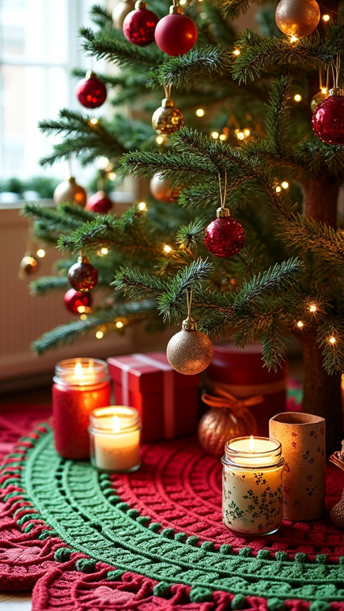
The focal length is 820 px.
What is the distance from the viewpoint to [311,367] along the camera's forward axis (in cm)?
182

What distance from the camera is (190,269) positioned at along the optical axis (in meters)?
1.49

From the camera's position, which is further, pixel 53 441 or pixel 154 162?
pixel 53 441

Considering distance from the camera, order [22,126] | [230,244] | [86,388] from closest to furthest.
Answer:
1. [230,244]
2. [86,388]
3. [22,126]

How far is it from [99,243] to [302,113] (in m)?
0.55

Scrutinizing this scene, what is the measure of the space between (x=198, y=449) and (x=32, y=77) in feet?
4.82

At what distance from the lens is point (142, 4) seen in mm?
1610

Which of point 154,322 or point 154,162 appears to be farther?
point 154,322

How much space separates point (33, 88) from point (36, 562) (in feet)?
5.89

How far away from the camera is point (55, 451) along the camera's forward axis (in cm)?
193

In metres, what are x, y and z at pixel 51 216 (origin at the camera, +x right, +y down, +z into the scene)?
(-0.28, -0.21, 1.91)

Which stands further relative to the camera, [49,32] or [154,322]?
[49,32]

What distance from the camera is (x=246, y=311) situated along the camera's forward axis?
59.4 inches

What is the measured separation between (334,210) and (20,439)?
93 centimetres

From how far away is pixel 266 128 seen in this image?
62.1 inches

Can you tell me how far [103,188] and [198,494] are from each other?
0.94 m

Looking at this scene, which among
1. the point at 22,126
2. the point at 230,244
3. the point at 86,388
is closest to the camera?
the point at 230,244

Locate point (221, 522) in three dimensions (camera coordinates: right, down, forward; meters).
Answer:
(0.09, 0.41, 1.56)

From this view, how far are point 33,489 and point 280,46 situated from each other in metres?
1.01

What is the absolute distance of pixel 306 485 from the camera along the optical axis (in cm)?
155

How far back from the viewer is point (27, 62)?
269cm

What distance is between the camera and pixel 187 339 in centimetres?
145

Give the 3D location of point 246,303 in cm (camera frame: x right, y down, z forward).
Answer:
(13, 0, 150)
